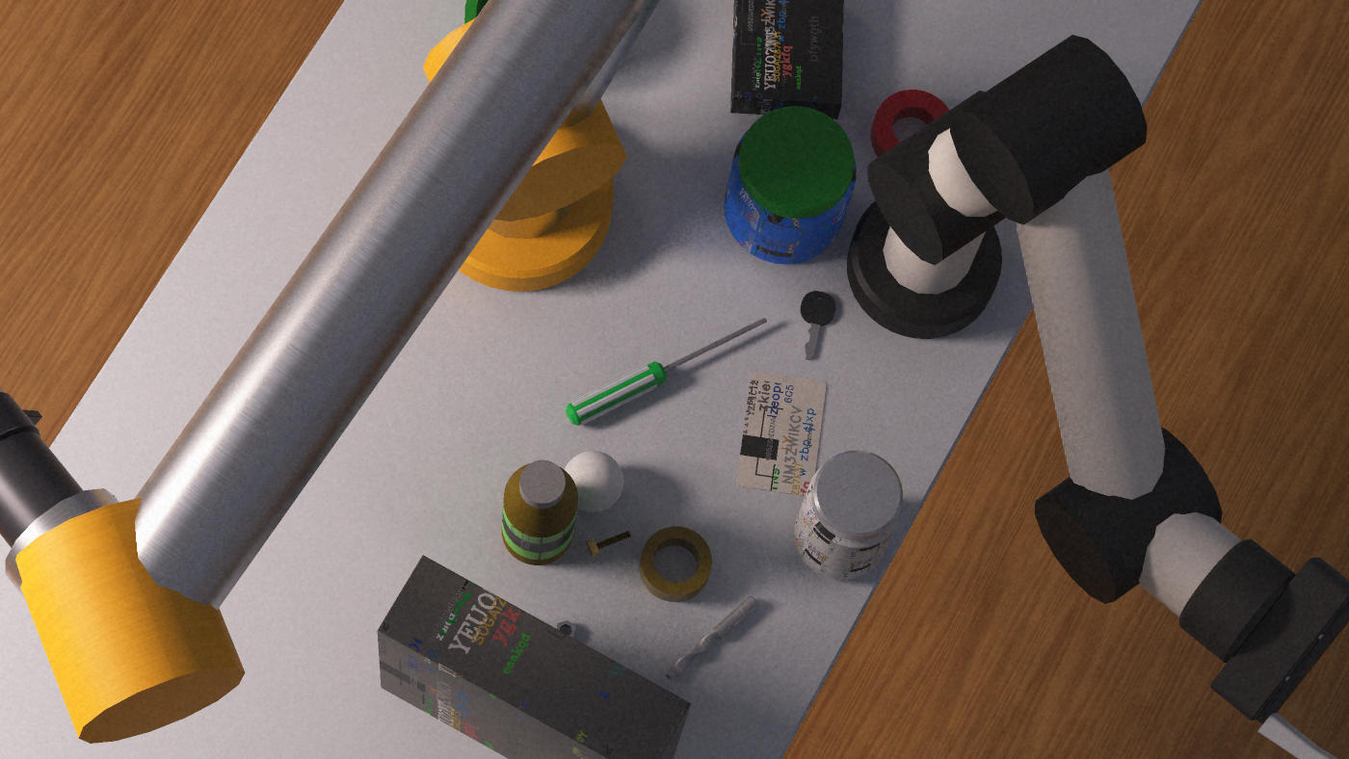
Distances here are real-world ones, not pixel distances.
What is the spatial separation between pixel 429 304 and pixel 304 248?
1.432ft

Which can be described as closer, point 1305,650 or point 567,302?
point 1305,650

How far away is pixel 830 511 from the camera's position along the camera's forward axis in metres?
2.191

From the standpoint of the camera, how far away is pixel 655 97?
239.7 centimetres

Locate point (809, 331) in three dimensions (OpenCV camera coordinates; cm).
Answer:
(9.6, -3.4, 234.3)

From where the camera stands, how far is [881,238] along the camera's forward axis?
2.336 metres

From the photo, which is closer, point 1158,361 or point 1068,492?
point 1068,492

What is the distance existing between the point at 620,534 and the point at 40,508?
1.605ft

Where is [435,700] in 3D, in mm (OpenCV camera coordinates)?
(-159, 214, 2189)

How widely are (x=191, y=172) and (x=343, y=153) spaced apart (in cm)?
101.5

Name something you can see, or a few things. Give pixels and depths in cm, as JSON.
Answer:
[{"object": "bolt", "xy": [605, 542], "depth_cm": 227.8}, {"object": "bottle", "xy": [539, 512], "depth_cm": 218.7}]

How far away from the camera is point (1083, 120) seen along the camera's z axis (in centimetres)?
198.7

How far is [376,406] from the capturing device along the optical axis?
90.79 inches

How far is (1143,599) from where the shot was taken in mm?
3272

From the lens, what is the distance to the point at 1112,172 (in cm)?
341.8

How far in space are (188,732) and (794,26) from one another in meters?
0.668

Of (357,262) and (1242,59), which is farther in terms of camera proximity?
(1242,59)

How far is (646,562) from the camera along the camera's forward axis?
2264 millimetres
